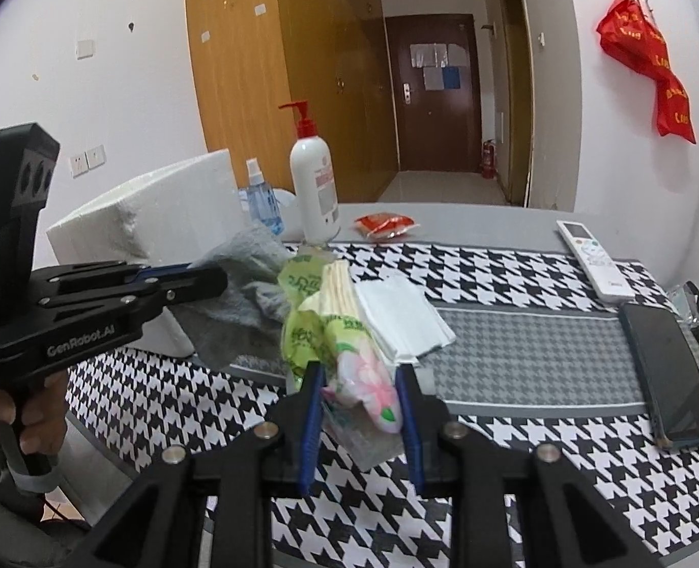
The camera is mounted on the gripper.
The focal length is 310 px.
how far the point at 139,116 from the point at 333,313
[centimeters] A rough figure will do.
157 centimeters
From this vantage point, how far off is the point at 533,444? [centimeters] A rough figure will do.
15 centimeters
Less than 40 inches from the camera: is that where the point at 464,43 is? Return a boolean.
false
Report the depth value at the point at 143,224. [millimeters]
207 millimeters
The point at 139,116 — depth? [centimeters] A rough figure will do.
105 centimeters
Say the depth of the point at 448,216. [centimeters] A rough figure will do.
46 centimeters
